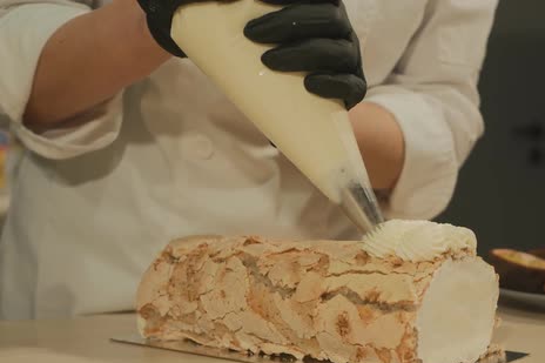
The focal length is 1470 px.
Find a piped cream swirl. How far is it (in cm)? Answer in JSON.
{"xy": [418, 240], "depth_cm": 103.2}
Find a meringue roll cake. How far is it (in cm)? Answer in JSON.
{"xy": [330, 298], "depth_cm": 105.1}
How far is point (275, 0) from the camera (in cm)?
102.0
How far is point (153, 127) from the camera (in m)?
1.32
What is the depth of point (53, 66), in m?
1.23
